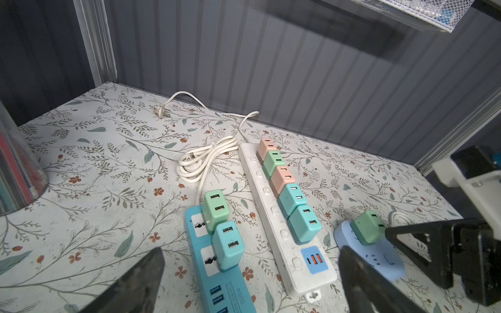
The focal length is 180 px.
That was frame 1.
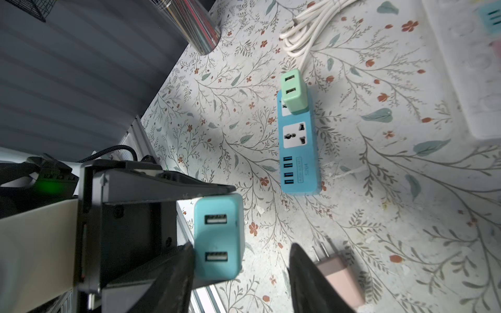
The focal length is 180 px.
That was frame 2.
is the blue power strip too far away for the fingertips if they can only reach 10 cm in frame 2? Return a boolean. True
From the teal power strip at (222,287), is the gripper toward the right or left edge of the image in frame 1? Right.
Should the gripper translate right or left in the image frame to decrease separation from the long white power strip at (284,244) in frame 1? Right.
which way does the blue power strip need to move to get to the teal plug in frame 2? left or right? Left.
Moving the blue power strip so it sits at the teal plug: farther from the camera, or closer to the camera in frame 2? Closer.
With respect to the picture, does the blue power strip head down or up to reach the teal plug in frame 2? Down.
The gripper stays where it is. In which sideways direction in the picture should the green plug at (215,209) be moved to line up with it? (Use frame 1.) Right.
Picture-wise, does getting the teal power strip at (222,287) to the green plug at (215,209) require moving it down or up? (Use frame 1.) Up.
